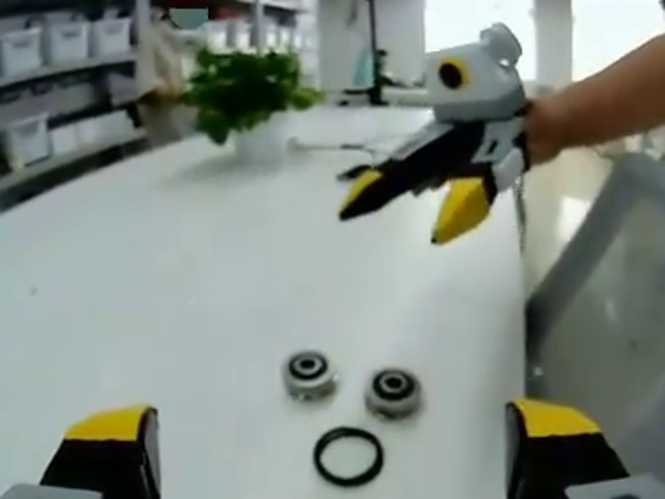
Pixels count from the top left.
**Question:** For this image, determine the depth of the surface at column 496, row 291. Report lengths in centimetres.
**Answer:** 38.0 cm.

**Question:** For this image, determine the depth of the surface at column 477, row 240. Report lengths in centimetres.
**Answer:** 48.7 cm.

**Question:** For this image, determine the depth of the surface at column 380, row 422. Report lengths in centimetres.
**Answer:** 24.7 cm.

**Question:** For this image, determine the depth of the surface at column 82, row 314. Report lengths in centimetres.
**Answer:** 36.2 cm.

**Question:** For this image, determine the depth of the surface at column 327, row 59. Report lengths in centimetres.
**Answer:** 458.0 cm.

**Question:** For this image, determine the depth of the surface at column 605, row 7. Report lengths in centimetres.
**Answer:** 320.4 cm.

